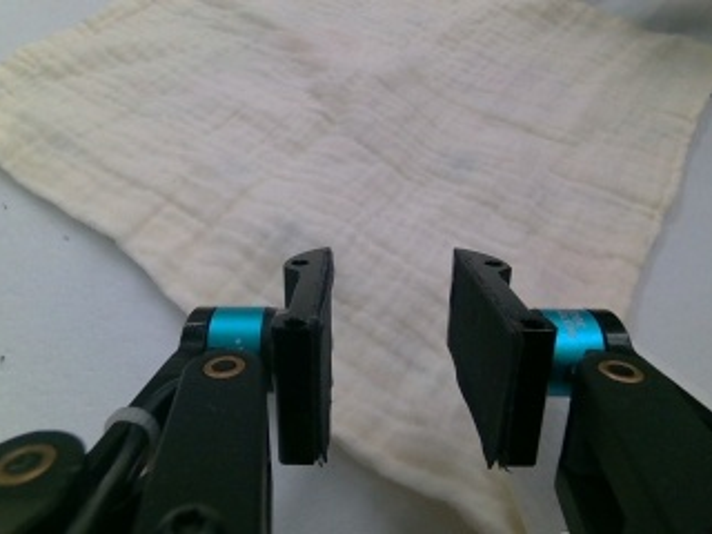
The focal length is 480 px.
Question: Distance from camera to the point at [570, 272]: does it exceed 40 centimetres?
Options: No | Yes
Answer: No

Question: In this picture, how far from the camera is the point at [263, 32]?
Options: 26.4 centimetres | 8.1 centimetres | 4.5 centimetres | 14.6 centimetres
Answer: 26.4 centimetres

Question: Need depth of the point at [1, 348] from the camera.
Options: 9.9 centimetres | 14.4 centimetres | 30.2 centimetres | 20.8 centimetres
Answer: 14.4 centimetres

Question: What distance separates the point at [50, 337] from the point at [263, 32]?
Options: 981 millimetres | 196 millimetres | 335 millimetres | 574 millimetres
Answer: 196 millimetres

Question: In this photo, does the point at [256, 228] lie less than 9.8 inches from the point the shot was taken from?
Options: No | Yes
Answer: Yes

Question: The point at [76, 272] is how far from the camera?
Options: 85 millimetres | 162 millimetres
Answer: 162 millimetres

